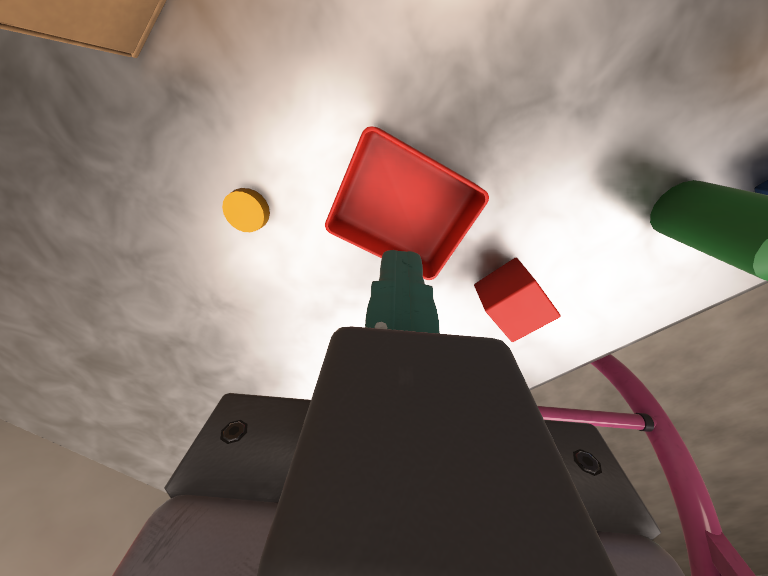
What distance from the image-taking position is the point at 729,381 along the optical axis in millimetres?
1439

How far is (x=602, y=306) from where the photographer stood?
31.2 cm

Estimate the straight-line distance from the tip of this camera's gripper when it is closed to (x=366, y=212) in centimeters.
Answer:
12.0

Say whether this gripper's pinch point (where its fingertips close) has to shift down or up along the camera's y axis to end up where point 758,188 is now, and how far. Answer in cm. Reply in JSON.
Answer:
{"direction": "up", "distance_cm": 6.9}

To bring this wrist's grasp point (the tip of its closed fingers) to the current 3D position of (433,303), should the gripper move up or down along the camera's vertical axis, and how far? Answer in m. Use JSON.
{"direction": "down", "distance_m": 0.020}

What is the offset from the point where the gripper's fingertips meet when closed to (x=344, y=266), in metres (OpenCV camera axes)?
(-0.051, -0.009, 0.136)

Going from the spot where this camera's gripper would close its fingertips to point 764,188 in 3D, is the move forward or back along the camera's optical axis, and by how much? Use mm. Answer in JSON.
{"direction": "forward", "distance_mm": 70}

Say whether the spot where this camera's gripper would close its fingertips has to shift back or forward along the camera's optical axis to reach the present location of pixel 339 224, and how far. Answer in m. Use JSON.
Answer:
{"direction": "forward", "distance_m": 0.098}

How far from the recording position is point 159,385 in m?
0.42

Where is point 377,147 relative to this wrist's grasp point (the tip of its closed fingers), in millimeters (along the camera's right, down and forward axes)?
(-15, -104, 74)

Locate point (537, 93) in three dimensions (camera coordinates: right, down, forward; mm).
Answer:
(117, -148, 220)

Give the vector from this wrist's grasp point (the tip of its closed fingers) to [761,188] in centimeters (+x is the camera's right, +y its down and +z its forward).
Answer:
(30.3, -6.9, 7.2)

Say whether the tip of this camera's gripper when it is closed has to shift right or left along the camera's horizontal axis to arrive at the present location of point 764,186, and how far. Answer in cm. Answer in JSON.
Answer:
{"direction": "right", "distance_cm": 30.4}

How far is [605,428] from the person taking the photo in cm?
166.9

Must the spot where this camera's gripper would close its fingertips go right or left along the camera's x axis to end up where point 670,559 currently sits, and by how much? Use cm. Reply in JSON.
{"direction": "right", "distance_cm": 3.3}

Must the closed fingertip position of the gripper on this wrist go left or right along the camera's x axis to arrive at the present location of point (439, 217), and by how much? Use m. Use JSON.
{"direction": "right", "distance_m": 0.042}

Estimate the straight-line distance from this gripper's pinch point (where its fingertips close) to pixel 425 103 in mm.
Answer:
146
